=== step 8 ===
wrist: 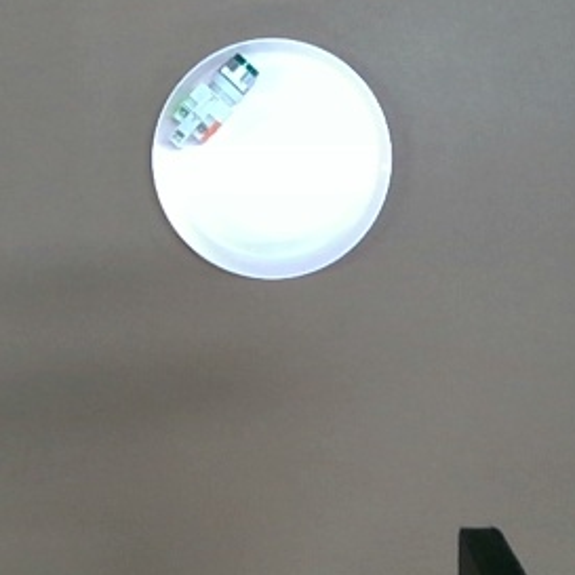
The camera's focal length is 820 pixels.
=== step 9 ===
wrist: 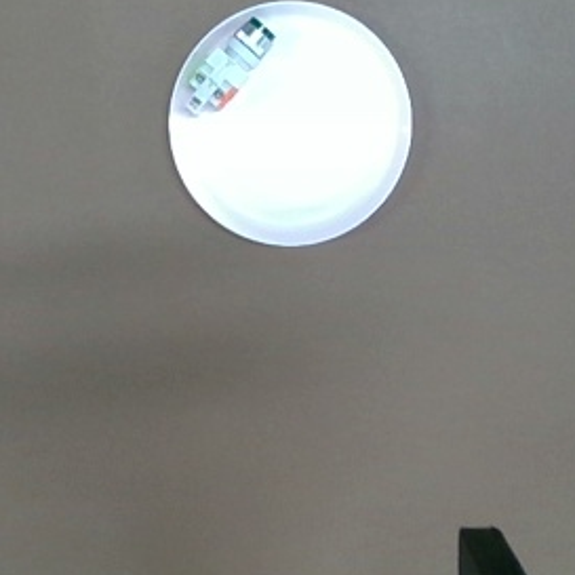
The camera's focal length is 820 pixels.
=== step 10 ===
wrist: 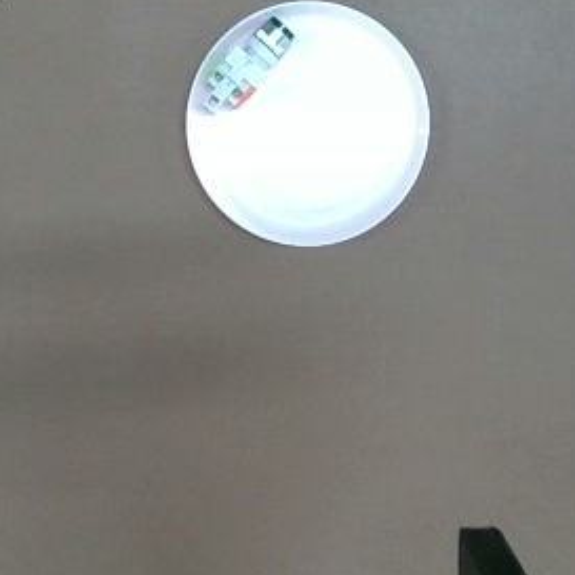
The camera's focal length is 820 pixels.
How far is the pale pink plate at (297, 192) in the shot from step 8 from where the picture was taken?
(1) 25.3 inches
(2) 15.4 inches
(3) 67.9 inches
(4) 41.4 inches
1
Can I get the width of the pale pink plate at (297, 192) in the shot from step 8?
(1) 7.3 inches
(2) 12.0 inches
1
